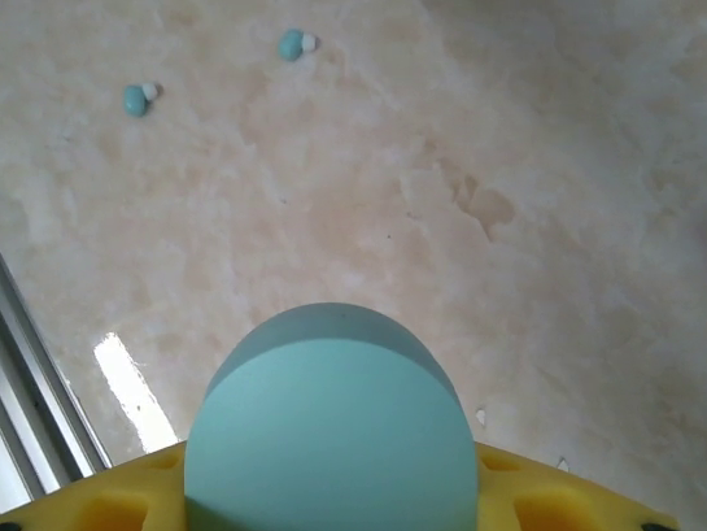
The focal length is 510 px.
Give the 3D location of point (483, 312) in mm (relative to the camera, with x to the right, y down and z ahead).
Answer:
(77, 28, 310)

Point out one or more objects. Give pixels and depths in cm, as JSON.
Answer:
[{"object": "turquoise case", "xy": [330, 452], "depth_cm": 6.4}]

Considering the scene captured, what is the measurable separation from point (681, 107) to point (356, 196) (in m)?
0.219

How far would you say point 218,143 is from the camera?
34.4cm

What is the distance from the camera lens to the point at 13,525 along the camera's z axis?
60 mm

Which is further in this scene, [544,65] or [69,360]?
[544,65]

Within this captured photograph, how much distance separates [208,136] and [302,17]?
11.3 centimetres

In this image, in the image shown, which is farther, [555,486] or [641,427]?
[641,427]

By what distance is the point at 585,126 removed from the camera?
0.339 meters

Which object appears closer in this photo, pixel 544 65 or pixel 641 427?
pixel 641 427

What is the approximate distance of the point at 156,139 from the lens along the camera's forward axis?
0.346 meters

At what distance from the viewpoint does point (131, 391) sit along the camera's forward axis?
303 mm

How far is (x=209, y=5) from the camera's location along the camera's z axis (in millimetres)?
373

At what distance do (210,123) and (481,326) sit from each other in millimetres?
224

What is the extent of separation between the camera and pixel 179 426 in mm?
297

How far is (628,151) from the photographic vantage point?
13.12 inches

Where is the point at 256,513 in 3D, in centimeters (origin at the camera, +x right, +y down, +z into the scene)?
(-1.3, 3.2, 6.5)

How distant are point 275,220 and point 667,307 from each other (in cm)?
24.2
